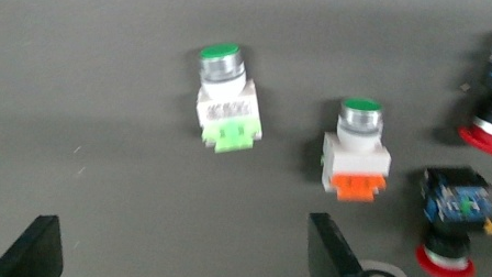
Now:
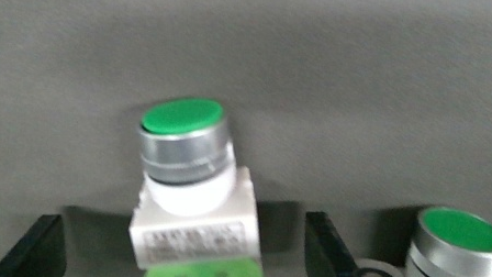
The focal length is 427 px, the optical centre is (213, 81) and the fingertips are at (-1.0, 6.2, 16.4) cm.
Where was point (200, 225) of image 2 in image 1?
[230, 102]
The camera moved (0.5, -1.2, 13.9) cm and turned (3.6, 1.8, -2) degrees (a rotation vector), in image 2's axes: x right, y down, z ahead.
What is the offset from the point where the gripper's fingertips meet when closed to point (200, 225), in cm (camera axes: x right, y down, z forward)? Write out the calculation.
Match in image 1: (230, 102)
Lens distortion: small
Without the rotation = (230, 102) rotated by (-3.6, -1.8, 2) degrees = (215, 129)
Shift in y = 129 - 225 = -96 px
Pixels from centre = 129 - 81 = 48 px
Depth = (focal length · move down - pixels from centre · move ahead) / shift = (427 · (-1.2) - 48 · 13.9) / (-96) = (-512.4 - 667.2) / (-96) = -1179.6 / (-96) = 12.3 cm
Right of the camera = (x - centre x) · depth / focal length = (200 - 213) · 12.3 / 427 = -0.4 cm
Down from the camera = (y - centre y) · depth / focal length = (225 - 81) · 12.3 / 427 = 4.1 cm
From the fingertips = (right, down, depth) - fingertips = (-0.4, 4.1, 12.3) - (-1.0, 6.2, 16.4) = (0.6, -2.1, -4.1) cm
Between the fingers? no
